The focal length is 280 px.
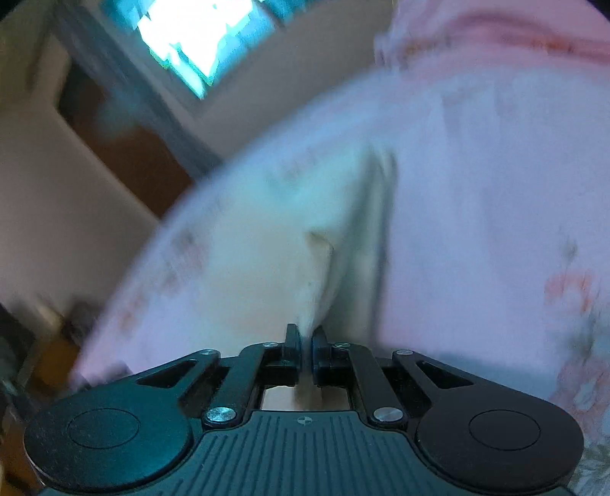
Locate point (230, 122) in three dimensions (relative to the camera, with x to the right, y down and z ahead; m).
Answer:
(-0.508, -0.934, 1.687)

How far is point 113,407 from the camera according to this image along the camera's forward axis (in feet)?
0.16

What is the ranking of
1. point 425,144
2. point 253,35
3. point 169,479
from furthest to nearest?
1. point 253,35
2. point 425,144
3. point 169,479

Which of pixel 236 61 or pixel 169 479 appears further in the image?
pixel 236 61

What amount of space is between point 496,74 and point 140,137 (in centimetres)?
238.9

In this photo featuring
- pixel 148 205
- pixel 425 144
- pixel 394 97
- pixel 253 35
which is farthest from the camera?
pixel 148 205

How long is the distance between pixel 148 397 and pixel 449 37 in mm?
525

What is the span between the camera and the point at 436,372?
0.248 feet

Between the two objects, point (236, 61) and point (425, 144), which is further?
point (236, 61)

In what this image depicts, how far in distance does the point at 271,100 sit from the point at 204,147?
0.64 meters

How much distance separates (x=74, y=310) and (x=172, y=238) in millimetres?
1724

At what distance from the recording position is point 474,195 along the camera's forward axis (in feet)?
0.55

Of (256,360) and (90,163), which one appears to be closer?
(256,360)

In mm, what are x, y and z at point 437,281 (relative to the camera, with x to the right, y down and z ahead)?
(74, 10, 148)

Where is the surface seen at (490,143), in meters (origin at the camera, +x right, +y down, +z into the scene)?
(0.152, -0.098, 0.183)

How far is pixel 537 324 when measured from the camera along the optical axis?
0.10 m

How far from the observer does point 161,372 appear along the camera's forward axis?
2.82 inches

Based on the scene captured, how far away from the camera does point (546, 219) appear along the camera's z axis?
119 mm

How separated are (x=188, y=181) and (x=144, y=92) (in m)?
0.82

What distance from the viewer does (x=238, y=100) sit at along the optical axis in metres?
1.56

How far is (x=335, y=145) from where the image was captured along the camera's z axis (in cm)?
40.8

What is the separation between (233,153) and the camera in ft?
6.10

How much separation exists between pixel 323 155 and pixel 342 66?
1.29 meters
